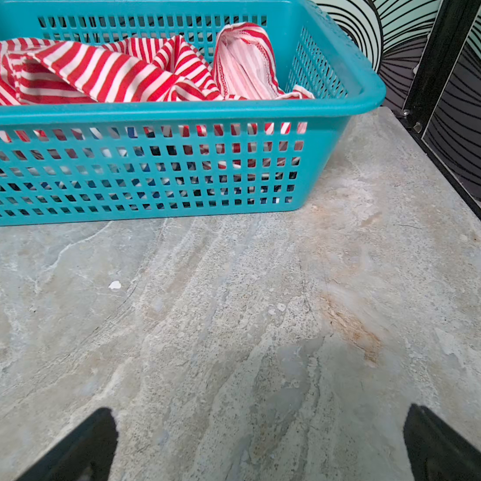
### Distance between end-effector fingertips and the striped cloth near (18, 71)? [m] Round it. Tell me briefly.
0.29 m.

